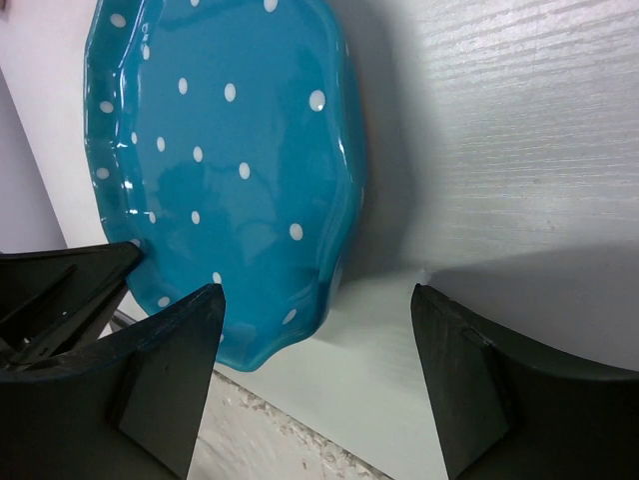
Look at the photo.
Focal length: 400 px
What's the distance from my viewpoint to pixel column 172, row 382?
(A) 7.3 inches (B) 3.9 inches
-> (B)
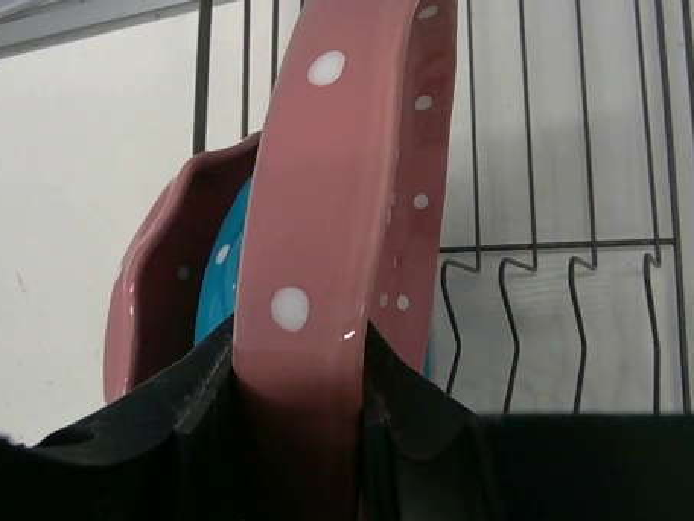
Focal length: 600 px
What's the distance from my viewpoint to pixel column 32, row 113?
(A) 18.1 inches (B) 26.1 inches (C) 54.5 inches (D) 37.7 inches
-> (A)
